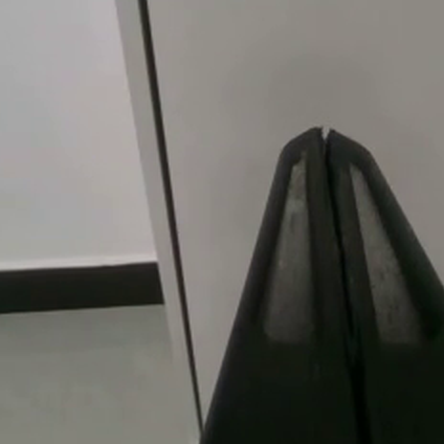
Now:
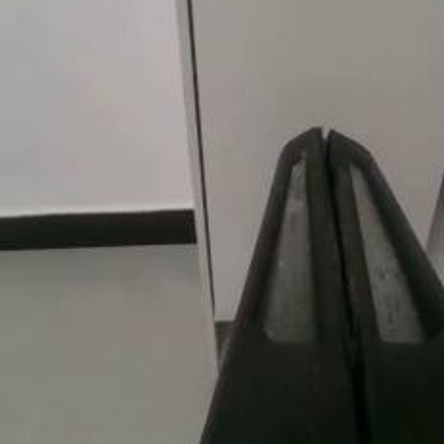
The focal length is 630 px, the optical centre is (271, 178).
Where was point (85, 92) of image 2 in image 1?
[12, 107]
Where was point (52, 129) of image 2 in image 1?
out of view
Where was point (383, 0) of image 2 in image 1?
out of view
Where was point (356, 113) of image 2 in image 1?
out of view
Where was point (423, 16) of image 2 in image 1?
out of view
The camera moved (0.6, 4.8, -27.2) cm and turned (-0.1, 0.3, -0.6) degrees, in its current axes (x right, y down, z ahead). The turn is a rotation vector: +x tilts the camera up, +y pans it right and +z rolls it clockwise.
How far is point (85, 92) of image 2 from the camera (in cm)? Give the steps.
In image 1: (12, 107)
Lens distortion: small
With the camera's turn undone = (12, 107) rotated by (0.1, -0.3, 0.6) degrees = (9, 103)
Parallax in x = 9 - 85 = -76 px
Pixels from centre = 9 - 271 = -262 px
Depth = (focal length * move right - pixels from centre * move ahead) / parallax = (630 * 0.6 - (-262) * (-27.2)) / (-76) = (378 - 7126.4) / (-76) = -6748.4 / (-76) = 88.8 cm
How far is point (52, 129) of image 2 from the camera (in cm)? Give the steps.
In image 1: out of view, so can't triangulate
Estimated depth ≈ 91.5 cm
